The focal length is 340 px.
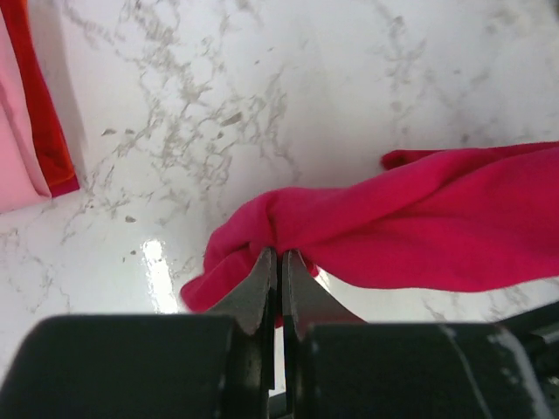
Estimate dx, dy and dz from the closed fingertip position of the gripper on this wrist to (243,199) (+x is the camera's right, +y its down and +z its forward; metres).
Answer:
(-0.042, -0.031, 0.219)

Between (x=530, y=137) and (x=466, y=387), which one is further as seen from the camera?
(x=530, y=137)

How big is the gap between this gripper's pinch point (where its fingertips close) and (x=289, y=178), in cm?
23.4

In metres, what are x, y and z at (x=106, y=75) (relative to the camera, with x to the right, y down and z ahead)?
(-0.182, -0.139, 0.348)

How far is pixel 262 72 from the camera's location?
1.239 ft

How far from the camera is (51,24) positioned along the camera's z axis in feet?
1.118

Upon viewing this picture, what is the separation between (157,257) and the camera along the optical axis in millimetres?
349

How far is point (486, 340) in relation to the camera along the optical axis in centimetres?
3.2

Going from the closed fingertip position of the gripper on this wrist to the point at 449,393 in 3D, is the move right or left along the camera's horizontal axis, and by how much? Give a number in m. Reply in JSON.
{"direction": "right", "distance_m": 0.016}

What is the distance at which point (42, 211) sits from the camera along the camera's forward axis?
1.087 ft

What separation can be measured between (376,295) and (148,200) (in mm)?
270

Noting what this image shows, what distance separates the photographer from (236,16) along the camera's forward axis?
375 millimetres

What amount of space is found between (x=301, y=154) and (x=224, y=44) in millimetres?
147

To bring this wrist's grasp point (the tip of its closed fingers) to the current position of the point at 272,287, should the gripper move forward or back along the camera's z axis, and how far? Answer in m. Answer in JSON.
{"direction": "back", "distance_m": 0.050}

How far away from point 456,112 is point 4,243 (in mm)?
513

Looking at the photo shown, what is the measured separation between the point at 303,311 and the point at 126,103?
1.131 feet

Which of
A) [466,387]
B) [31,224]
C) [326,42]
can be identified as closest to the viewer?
[466,387]

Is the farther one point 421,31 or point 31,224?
point 421,31

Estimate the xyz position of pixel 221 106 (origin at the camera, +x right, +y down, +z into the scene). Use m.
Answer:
(-0.068, -0.112, 0.368)

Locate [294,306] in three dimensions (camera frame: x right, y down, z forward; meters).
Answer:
(0.003, 0.023, 0.084)

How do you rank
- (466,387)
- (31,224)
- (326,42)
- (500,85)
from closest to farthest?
1. (466,387)
2. (31,224)
3. (326,42)
4. (500,85)

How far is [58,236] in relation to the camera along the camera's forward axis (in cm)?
33.3

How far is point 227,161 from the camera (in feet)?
1.201

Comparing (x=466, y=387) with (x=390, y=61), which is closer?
(x=466, y=387)

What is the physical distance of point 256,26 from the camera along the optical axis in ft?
1.243

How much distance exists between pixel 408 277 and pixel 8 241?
0.361 meters

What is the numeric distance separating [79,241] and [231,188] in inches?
6.22
